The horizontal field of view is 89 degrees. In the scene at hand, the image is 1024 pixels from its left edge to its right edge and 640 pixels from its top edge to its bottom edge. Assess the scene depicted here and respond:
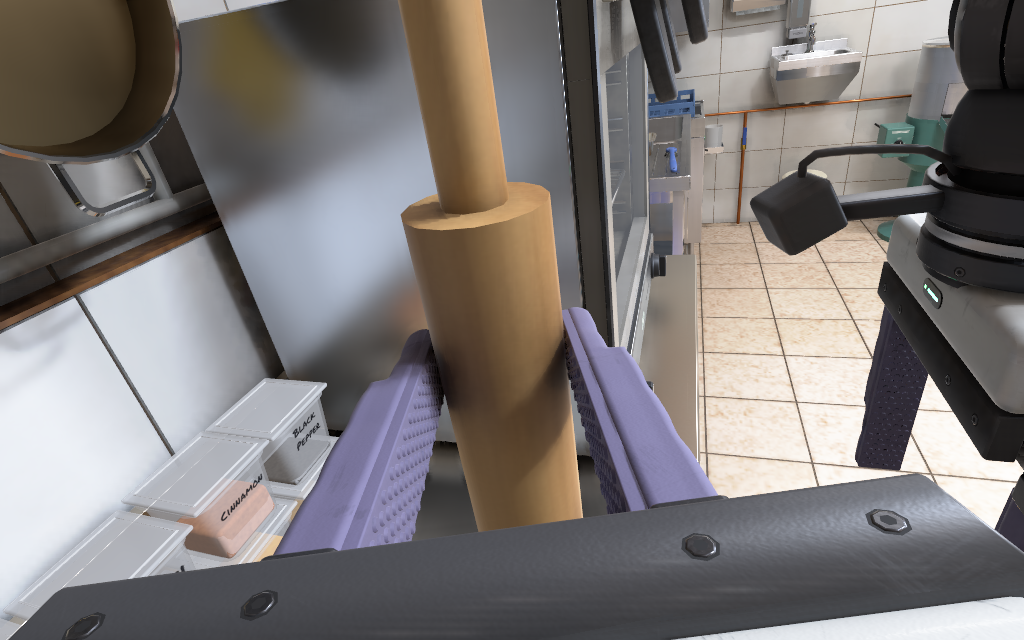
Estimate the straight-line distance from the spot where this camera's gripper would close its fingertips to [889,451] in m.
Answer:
0.29

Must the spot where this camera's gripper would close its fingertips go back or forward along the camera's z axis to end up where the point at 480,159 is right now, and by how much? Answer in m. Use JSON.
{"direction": "back", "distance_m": 0.058}

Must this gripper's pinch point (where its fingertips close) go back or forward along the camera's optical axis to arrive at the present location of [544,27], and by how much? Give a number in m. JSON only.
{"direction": "forward", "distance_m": 0.241}

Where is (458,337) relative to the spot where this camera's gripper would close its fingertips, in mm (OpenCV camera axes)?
(-13, -5, -43)

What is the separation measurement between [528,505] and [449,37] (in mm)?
159

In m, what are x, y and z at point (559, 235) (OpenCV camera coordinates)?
(0.049, -0.088, 0.541)

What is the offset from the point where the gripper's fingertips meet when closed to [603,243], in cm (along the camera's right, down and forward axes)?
(9.7, -8.9, 32.4)

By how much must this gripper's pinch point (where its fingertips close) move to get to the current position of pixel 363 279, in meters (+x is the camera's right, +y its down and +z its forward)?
(-0.179, -0.061, 0.436)

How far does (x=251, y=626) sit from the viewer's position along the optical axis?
0.07 metres

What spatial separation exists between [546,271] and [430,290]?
3.7 cm

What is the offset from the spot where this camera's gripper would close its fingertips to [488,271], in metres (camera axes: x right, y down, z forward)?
(-0.003, -0.025, -0.056)

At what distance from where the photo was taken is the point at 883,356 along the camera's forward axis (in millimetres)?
308

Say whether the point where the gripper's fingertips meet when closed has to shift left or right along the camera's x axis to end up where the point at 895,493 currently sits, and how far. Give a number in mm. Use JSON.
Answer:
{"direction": "right", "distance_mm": 56}

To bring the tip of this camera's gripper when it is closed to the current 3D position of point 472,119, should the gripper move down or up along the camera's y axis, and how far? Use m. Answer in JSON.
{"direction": "up", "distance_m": 0.066}

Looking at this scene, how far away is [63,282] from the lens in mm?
568

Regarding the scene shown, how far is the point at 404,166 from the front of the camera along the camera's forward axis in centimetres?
55.2

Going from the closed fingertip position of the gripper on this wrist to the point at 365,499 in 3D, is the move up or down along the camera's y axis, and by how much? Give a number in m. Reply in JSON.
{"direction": "down", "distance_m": 0.026}

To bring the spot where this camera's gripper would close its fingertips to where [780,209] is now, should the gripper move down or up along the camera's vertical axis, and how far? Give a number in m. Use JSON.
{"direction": "up", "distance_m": 0.053}

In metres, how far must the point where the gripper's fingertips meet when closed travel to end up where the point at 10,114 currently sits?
0.41
